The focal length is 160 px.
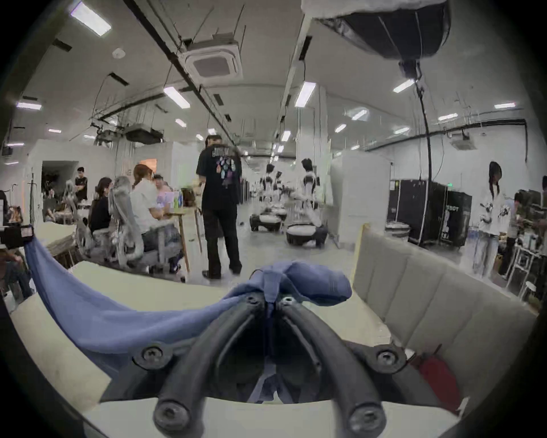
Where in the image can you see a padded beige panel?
(428, 296)

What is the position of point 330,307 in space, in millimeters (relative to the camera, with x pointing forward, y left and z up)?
(624, -255, -394)

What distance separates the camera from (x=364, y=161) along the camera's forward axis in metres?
2.493

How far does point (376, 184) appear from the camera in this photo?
2.557 meters

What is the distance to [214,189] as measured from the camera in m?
1.466

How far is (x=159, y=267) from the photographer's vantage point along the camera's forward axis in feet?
3.678

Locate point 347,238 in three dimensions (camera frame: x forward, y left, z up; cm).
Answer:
(279.3, -137.3, -35.2)

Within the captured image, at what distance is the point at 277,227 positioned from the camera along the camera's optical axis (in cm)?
347.9

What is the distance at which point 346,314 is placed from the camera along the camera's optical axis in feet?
1.877

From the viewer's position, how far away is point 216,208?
1.522 metres

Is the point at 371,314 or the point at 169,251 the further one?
the point at 169,251

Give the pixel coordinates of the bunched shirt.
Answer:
(295, 281)

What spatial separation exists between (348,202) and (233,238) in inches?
81.42

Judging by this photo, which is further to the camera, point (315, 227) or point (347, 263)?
point (315, 227)

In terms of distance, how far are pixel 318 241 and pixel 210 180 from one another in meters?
2.011

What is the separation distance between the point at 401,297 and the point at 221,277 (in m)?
1.701

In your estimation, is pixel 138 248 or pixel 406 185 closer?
pixel 138 248

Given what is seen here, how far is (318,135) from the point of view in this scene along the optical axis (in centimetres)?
324.7

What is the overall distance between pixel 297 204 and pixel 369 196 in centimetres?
134.8
